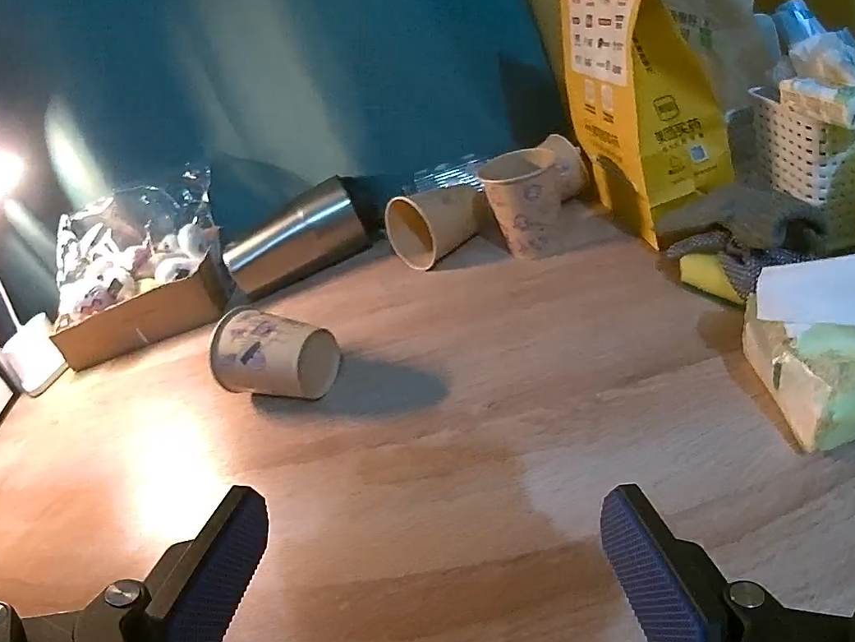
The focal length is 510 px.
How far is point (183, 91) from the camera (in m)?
0.486
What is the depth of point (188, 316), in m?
0.528
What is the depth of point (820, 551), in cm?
17.3
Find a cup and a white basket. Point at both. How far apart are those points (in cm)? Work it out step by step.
Cup: at (269, 353), depth: about 34.9 cm
White basket: at (826, 164), depth: about 26.6 cm
Gap in the image plane: about 42.3 cm
Depth gap = 34.9 - 26.6 = 8.3 cm
Straight-line distance = sqrt(gap in the image plane^2 + depth gap^2) = sqrt(42.3^2 + 8.3^2) = 43.1 cm
